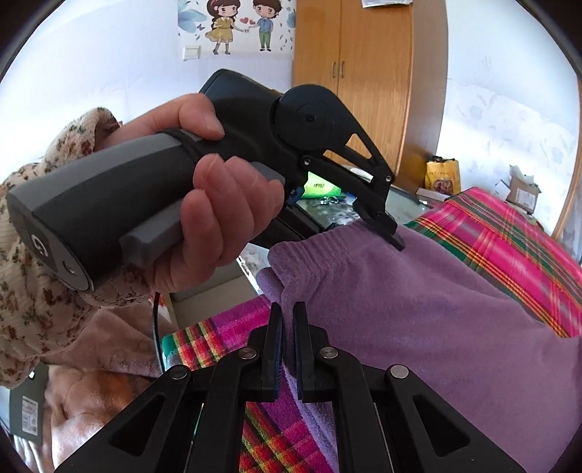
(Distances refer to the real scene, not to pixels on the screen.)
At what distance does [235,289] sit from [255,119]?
1001 millimetres

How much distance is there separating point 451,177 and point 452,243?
1158mm

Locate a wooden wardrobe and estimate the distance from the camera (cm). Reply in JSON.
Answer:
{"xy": [367, 73], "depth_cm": 77.7}

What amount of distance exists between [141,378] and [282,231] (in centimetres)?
40.8

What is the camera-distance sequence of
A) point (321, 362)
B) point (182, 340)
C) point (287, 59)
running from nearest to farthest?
point (321, 362) < point (182, 340) < point (287, 59)

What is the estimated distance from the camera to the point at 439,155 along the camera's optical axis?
1.134m

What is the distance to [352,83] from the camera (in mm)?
868

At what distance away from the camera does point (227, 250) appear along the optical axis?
8.2 centimetres

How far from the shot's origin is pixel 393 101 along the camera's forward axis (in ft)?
2.514

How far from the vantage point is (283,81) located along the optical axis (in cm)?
116.5

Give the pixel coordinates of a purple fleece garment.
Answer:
(418, 309)

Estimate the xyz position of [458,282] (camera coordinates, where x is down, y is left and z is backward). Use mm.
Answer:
(27, -140, -149)

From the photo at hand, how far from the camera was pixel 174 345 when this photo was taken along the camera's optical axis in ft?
0.418

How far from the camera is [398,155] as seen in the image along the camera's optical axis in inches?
34.71

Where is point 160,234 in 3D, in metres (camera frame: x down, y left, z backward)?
(-0.004, 0.035, -0.054)

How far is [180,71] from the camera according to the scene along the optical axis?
2.606ft

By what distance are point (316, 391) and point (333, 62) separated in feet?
4.421

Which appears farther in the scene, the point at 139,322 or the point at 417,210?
the point at 417,210

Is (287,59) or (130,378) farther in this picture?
(287,59)
